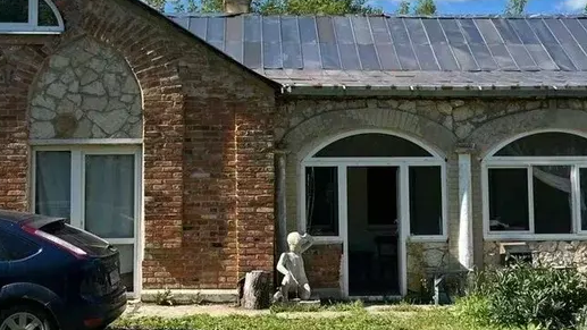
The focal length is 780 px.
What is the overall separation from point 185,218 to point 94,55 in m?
2.71

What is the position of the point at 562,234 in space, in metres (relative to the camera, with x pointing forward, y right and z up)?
(11.86, 4.05, -1.04)

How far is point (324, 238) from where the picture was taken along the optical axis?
11.6 metres

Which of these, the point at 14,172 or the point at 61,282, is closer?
the point at 61,282

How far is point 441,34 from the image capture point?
14527 mm

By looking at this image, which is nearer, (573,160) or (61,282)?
(61,282)

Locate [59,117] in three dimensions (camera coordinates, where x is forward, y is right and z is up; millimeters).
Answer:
(11221, -3367, 690)

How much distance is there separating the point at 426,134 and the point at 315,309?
3.04m

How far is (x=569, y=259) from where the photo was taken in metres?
11.8

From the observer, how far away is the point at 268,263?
11.1m

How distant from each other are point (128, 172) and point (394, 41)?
5.66 meters

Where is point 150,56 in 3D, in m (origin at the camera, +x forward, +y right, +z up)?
(11.17, -2.06, 1.57)

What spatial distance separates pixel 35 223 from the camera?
317 inches

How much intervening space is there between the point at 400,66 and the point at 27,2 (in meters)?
6.12

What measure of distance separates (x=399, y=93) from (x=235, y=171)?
8.65 ft

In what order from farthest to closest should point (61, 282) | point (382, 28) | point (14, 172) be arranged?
point (382, 28) > point (14, 172) > point (61, 282)

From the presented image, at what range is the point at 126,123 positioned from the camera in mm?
11252

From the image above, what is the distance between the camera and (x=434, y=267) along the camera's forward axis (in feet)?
38.3

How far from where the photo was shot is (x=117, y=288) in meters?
8.31

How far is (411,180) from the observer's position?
11765mm

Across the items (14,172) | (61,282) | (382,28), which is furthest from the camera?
(382,28)

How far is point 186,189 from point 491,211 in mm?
4553
